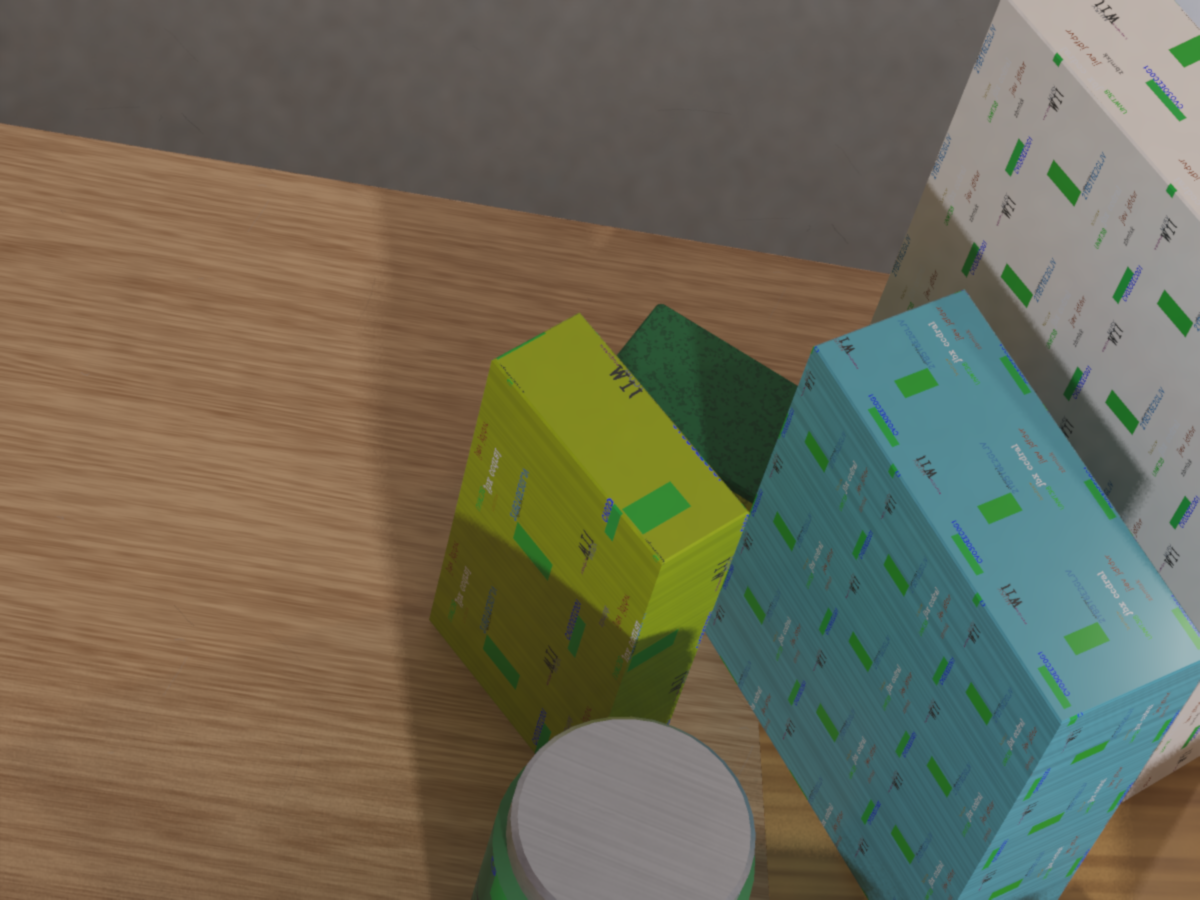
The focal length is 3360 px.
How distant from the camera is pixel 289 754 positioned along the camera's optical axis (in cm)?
125.3

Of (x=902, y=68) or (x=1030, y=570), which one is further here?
(x=902, y=68)

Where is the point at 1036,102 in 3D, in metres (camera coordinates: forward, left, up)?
(1.152, -0.149, 0.119)

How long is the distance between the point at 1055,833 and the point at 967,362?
6.75 inches

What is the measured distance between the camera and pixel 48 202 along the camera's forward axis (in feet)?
4.490

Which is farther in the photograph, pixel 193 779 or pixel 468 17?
pixel 468 17

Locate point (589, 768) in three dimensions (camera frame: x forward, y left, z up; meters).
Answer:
(1.099, 0.003, -0.104)

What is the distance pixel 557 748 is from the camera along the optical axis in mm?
1101

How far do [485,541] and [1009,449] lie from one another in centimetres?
20.0

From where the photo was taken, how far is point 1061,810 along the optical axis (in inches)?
45.76

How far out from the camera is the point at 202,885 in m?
1.219

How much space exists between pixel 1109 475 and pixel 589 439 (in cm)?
20.3

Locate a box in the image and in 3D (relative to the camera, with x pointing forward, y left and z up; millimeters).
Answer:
(581, 541), at (1151, 6, -31)

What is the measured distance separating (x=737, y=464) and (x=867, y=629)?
0.491ft

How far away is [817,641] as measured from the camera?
1.220 metres

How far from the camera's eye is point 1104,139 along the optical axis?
112.8 cm

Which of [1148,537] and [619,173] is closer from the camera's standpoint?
[1148,537]

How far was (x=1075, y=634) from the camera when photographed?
109.8cm
